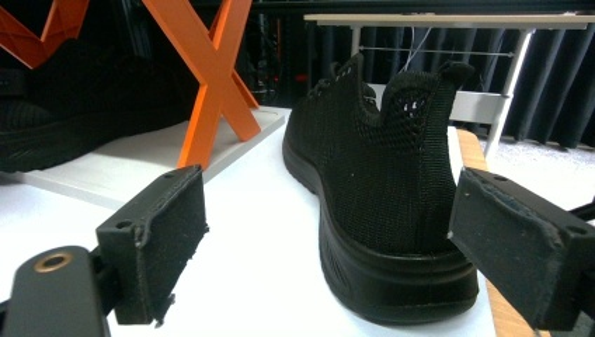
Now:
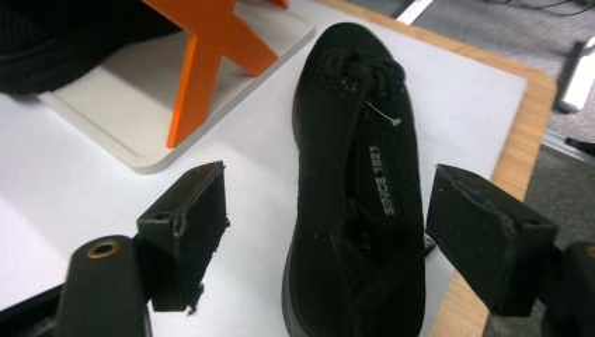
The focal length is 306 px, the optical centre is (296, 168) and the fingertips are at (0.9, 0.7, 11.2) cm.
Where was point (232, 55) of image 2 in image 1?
[228, 115]
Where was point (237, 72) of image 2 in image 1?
[229, 139]
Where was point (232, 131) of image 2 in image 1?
[231, 178]
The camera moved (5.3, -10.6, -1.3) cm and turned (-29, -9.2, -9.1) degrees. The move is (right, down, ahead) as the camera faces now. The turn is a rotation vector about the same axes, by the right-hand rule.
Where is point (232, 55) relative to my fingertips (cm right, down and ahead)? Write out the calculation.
Same point in image 1: (228, 115)
Lens distortion: small
With the camera's turn undone = (228, 115) rotated by (29, 9.2, 9.1) degrees = (294, -84)
Disparity in y = -84 - 55 = -139 px
Pixels from centre = -84 - 168 = -252 px
Depth = (focal length * move down - pixels from centre * move ahead) / disparity = (306 * (-10.6) - (-252) * (-1.3)) / (-139) = (-3243.6 - 327.6) / (-139) = -3571.2 / (-139) = 25.7 cm
Right of the camera = (x - centre x) * depth / focal length = (232 - 296) * 25.7 / 306 = -5.4 cm
Down from the camera = (y - centre y) * depth / focal length = (55 - 168) * 25.7 / 306 = -9.5 cm
From the fingertips = (right, down, depth) - fingertips = (-5.4, -9.5, 25.7) - (0.9, 0.7, 11.2) = (-6.3, -10.2, 14.5) cm
Would the fingertips close on that exact spot? no
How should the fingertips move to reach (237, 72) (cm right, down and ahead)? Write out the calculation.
Same point in image 1: (229, 139)
Lens distortion: small
With the camera's turn undone = (229, 139) rotated by (29, 9.2, 9.1) degrees = (292, -47)
Disparity in y = -47 - 72 = -119 px
Pixels from centre = -47 - 168 = -215 px
Depth = (focal length * move down - pixels from centre * move ahead) / disparity = (306 * (-10.6) - (-215) * (-1.3)) / (-119) = (-3243.6 - 279.5) / (-119) = -3523.1 / (-119) = 29.6 cm
Right of the camera = (x - centre x) * depth / focal length = (237 - 296) * 29.6 / 306 = -5.7 cm
Down from the camera = (y - centre y) * depth / focal length = (72 - 168) * 29.6 / 306 = -9.3 cm
From the fingertips = (right, down, depth) - fingertips = (-5.7, -9.3, 29.6) - (0.9, 0.7, 11.2) = (-6.6, -10.0, 18.4) cm
Would the fingertips close on that exact spot? no
